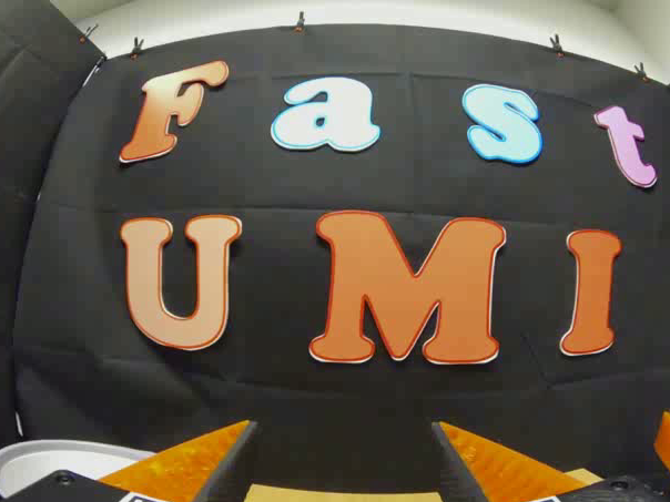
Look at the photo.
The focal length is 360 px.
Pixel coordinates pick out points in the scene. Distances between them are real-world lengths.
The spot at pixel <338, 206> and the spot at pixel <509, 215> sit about 32.8 centimetres from each other.
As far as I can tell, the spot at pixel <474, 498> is 7.1 centimetres from the camera.
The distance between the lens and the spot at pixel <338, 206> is 64.1 centimetres.
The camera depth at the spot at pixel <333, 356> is 59.5 centimetres.
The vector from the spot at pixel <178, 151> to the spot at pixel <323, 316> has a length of 53.3 centimetres.
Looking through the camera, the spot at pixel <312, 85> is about 74.4 centimetres away.
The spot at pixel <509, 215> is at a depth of 61.9 centimetres.
